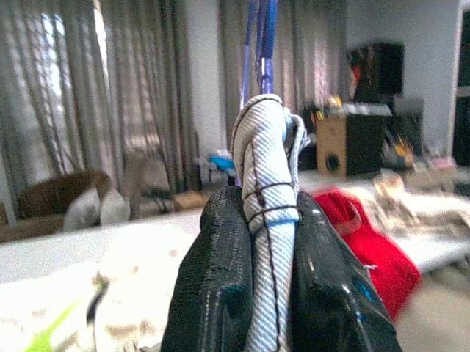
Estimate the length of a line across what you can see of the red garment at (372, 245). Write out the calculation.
Actual span ≈ 24.9 cm
Edges: (336, 189), (406, 297)
Span in the image = √((406 - 336)² + (297 - 189)²) = 129 px
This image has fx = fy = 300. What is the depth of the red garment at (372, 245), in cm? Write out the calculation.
Depth = focal length · actual span / span in the image = 300 · 24.9 / 129 = 57.9 cm
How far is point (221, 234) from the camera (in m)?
0.07
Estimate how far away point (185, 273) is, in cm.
6.1
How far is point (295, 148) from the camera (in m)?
0.08
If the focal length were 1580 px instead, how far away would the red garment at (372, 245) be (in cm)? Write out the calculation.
Depth = focal length · actual span / span in the image = 1580 · 24.9 / 129 = 305.0 cm
